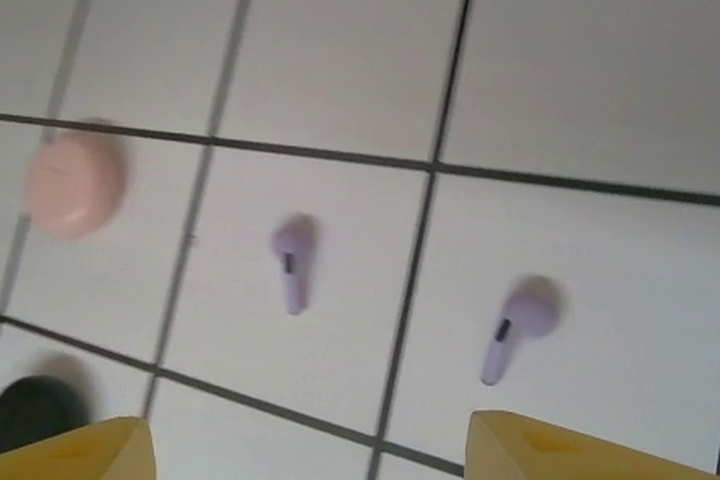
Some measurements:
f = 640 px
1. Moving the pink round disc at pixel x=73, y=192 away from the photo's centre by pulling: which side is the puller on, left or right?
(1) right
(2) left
(2)
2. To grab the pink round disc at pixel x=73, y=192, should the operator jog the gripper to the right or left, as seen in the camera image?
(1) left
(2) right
(1)
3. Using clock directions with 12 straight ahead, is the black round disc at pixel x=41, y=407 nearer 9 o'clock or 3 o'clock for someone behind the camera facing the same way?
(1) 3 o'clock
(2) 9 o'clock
(2)
